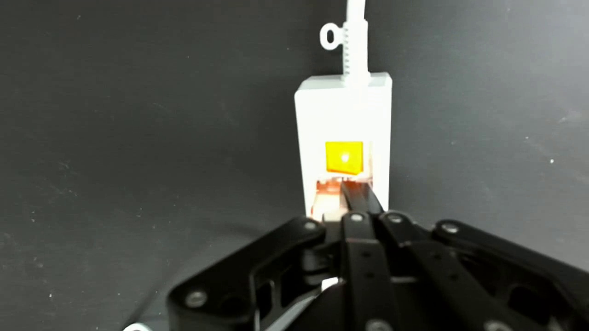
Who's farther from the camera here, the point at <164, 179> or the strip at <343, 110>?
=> The point at <164, 179>
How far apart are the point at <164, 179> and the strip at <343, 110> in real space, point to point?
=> 17.5 cm
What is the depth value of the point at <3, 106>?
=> 28.7 cm
